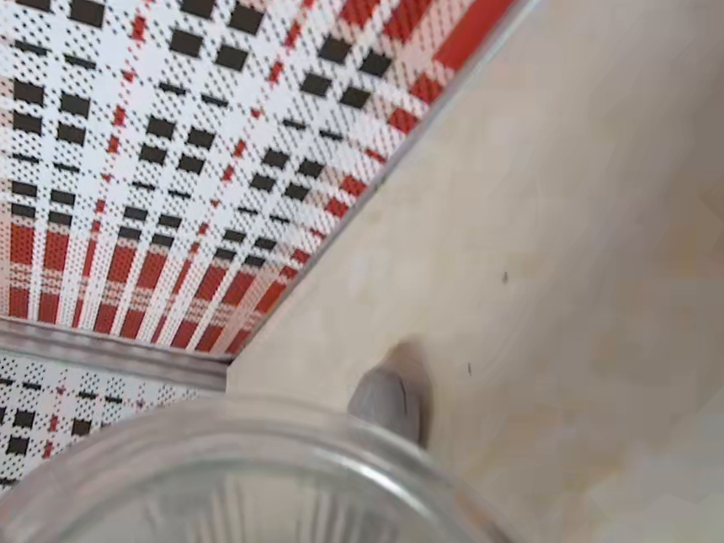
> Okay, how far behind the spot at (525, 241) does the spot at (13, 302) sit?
0.292 m.
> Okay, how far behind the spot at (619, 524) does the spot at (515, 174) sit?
0.096 m.
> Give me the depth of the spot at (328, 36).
0.412 m.
